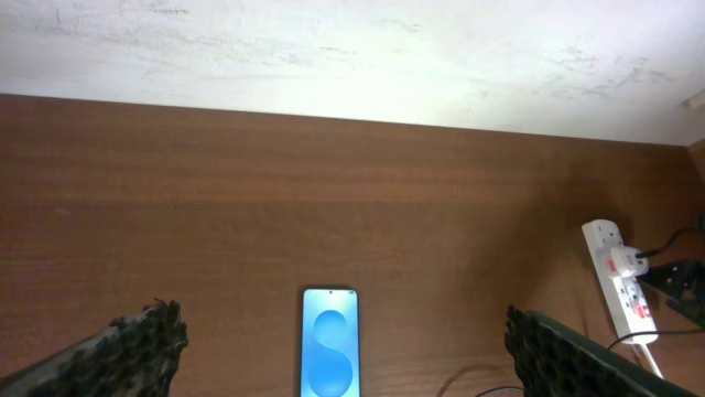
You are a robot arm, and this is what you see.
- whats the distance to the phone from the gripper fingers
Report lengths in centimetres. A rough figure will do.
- 39 centimetres.
